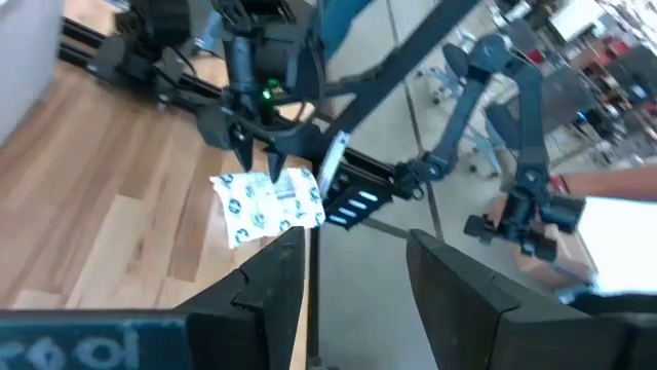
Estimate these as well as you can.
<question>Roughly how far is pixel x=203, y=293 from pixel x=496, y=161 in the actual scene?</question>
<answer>378.4cm</answer>
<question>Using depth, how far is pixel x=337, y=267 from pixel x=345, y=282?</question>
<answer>8.2cm</answer>
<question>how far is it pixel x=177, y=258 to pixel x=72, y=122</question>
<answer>25.3cm</answer>
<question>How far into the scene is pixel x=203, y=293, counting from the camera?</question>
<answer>6.5cm</answer>
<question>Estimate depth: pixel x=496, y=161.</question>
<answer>341.6cm</answer>
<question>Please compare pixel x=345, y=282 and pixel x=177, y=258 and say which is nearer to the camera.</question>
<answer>Pixel x=177, y=258</answer>
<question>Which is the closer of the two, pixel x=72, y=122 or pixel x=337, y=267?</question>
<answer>Pixel x=72, y=122</answer>
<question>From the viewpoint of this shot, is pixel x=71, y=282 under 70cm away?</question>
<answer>Yes</answer>
